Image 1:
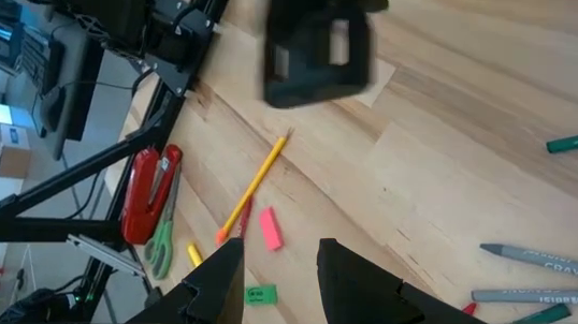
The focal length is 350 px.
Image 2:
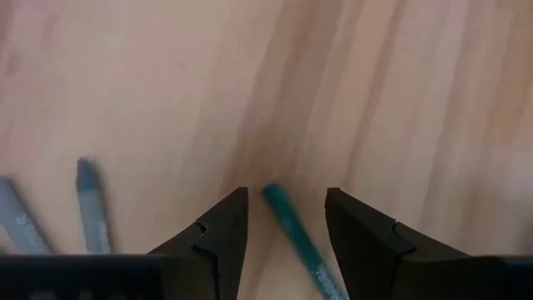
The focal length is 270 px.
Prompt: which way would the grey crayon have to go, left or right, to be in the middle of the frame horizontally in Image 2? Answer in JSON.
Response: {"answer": "right"}

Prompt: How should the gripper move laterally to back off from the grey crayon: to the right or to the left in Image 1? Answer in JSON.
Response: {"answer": "left"}

